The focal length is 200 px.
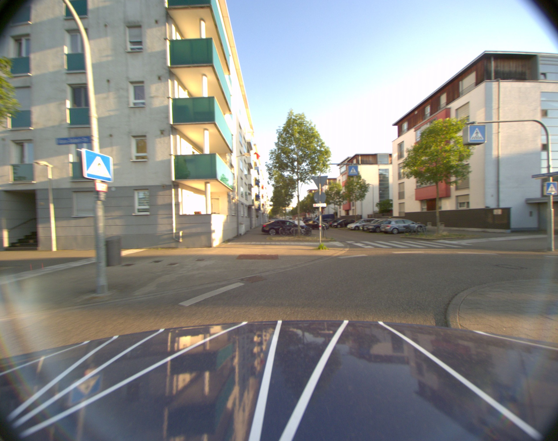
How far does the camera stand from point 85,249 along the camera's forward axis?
34.1 feet

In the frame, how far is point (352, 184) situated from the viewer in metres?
29.1

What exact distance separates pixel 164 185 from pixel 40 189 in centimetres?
667

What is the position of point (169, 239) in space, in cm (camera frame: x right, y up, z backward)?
(-581, -87, -1026)

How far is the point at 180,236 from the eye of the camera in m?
10.2

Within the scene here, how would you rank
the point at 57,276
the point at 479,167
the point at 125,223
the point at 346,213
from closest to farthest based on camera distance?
the point at 57,276
the point at 125,223
the point at 479,167
the point at 346,213

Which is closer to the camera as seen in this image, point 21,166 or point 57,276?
point 57,276

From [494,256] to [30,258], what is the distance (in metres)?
21.2

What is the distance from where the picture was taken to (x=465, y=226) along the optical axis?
59.9ft

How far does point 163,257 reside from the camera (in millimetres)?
8774

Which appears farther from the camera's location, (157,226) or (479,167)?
(479,167)

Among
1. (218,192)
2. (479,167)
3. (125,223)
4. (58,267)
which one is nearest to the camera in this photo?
(58,267)

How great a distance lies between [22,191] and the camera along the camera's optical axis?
10396mm

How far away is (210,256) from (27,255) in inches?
386

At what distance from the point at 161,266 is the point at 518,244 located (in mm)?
18632

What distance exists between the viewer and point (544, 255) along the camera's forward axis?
908 centimetres

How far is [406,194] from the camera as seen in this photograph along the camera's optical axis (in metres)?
26.1

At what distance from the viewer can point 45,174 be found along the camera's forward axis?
10373mm

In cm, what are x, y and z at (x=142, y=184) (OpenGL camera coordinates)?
(-719, 201, -1023)

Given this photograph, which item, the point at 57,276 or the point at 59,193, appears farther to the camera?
the point at 59,193

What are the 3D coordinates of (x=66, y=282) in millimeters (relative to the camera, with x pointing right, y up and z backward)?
(-6060, -1706, -5563)

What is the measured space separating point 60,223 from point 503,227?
29336 mm

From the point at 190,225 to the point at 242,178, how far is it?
12.3 m
